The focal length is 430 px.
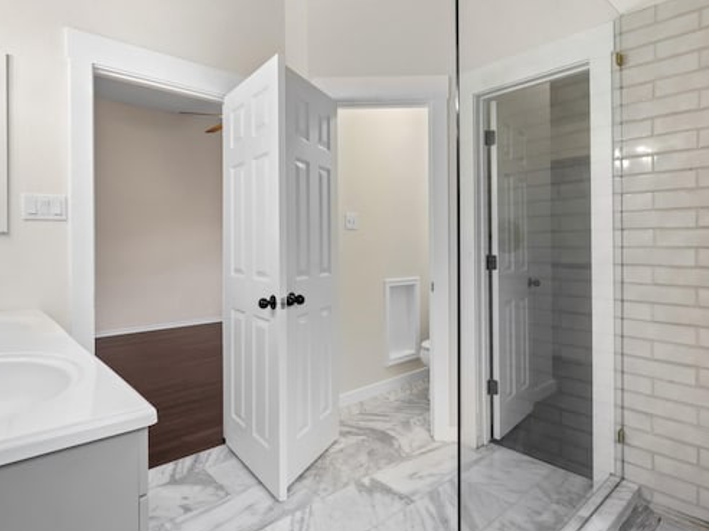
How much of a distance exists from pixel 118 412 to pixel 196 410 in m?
2.23

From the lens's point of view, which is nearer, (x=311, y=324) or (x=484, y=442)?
(x=484, y=442)

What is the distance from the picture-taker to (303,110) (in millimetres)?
1992

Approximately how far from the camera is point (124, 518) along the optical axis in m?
0.69

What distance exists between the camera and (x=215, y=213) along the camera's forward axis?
17.3 feet

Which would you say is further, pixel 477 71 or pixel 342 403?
pixel 342 403

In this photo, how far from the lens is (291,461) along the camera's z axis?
1.89 m

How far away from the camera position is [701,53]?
5.00ft

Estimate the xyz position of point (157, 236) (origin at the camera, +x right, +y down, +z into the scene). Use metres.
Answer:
(-2.24, -0.33, 4.85)

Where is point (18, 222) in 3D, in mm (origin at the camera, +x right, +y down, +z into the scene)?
(-1352, -176, 1706)

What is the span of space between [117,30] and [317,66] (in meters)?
1.01

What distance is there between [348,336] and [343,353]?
0.38 ft

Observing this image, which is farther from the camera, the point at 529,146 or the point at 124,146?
the point at 124,146

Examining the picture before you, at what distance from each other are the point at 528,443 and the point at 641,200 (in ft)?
3.45

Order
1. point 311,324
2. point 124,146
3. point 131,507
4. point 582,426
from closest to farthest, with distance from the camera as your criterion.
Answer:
point 131,507
point 582,426
point 311,324
point 124,146

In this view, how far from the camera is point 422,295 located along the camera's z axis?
341cm

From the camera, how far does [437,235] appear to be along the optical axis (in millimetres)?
2354

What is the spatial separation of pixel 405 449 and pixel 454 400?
0.37 metres

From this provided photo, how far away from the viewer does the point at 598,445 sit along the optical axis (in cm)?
173

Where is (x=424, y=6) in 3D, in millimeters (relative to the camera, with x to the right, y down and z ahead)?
(386, -1435, 2296)

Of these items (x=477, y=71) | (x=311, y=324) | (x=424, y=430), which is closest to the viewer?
(x=477, y=71)

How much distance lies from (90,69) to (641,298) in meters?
2.52

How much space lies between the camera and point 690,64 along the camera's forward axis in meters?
1.55
